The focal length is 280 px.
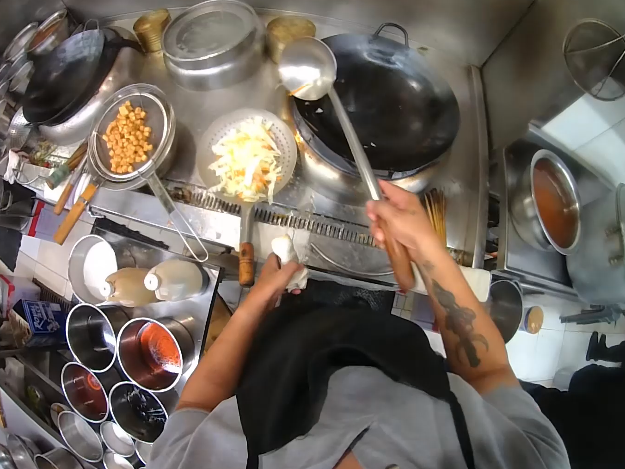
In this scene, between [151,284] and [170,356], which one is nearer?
[151,284]

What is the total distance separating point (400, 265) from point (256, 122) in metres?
0.55

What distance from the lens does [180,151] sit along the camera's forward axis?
828 millimetres

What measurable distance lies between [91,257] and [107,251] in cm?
7.8

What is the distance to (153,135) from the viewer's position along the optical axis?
25.10 inches

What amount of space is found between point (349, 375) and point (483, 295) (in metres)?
0.62

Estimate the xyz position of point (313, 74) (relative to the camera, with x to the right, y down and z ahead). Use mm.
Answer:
(6, -360, 567)

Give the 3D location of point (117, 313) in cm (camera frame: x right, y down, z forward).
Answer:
(-52.0, 21.6, 61.0)

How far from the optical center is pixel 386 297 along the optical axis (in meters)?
1.47

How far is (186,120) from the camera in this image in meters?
0.84

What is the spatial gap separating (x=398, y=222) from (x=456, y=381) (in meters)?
0.22

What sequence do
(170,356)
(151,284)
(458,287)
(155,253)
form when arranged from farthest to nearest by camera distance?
1. (155,253)
2. (170,356)
3. (151,284)
4. (458,287)

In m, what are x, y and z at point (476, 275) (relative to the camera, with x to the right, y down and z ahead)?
(0.482, 0.122, 0.729)

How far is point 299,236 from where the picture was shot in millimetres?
691

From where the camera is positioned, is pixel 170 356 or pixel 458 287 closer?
pixel 458 287

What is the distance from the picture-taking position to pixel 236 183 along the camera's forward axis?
70.1 cm

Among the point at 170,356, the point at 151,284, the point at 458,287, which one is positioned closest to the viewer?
the point at 458,287

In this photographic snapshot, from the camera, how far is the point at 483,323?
336mm

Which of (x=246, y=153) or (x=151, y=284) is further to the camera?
(x=246, y=153)

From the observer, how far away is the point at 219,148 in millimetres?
712

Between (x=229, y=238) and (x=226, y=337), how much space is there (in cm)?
30.8

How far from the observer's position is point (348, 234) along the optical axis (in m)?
0.80

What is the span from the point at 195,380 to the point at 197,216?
1.438ft
